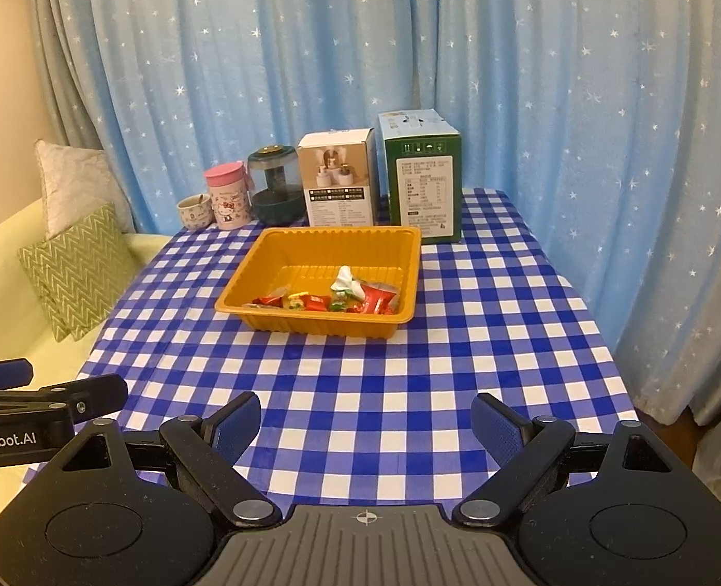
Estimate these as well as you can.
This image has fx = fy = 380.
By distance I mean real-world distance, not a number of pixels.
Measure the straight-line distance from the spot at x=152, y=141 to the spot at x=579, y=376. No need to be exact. Around 1.44 metres.
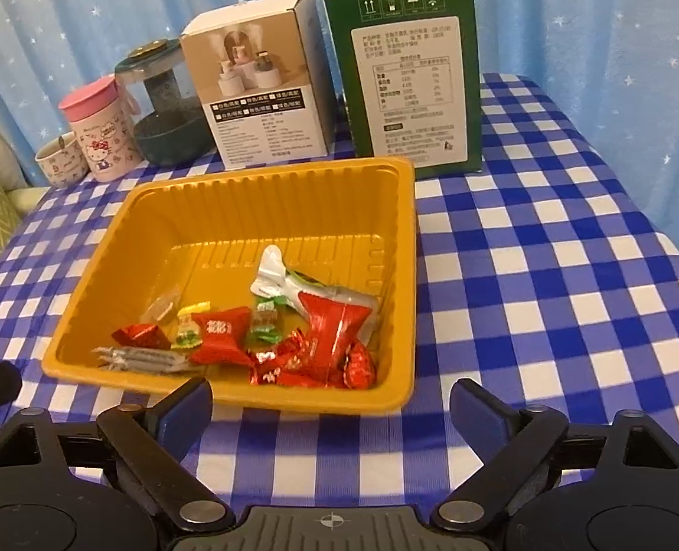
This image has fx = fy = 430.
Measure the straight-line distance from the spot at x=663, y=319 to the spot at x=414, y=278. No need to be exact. Around 0.21 metres.
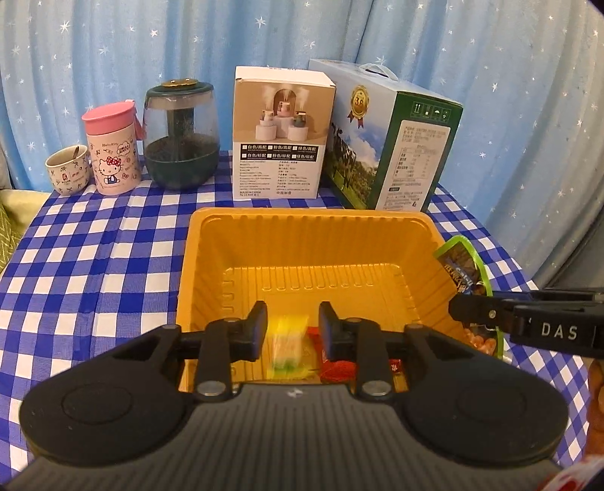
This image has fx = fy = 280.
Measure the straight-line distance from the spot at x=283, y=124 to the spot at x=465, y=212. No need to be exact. Around 0.38 metres.
